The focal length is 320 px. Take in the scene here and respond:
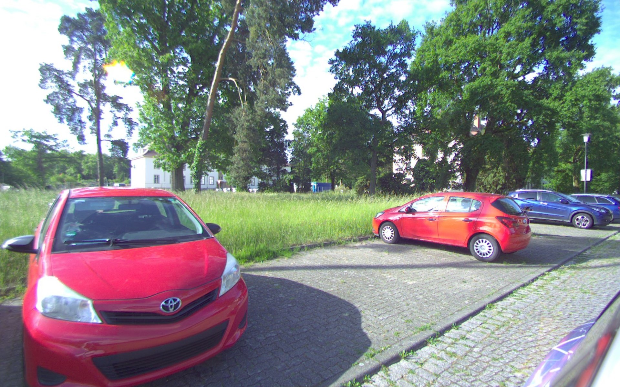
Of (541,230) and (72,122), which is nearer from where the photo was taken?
(541,230)

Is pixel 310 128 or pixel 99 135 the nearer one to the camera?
pixel 99 135

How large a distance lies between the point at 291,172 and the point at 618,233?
148 ft

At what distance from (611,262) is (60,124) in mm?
47302

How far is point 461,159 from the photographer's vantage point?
33531 mm

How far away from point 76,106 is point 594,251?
156 feet

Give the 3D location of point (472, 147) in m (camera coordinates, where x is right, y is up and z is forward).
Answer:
(20.55, 4.97, 39.42)

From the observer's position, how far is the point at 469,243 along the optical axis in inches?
295

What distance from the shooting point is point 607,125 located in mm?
53111

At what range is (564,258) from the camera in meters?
7.32

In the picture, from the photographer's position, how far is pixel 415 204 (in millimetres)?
9172

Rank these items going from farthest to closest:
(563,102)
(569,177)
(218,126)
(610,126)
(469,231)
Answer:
1. (569,177)
2. (610,126)
3. (563,102)
4. (218,126)
5. (469,231)

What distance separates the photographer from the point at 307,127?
52.9m

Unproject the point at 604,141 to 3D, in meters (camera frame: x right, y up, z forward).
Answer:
(49.15, 7.71, 52.85)

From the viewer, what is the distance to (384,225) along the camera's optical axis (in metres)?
9.18

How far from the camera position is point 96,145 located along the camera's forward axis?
37181mm

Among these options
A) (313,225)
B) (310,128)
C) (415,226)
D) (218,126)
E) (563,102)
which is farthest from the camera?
(310,128)

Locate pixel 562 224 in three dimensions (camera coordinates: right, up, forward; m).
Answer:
(11.52, -1.50, 14.42)

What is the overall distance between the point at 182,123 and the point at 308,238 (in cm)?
2451

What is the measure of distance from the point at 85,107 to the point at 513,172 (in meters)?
59.6

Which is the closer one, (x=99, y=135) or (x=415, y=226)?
(x=415, y=226)

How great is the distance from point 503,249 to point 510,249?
143mm

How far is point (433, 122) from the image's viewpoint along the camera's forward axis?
28485 mm
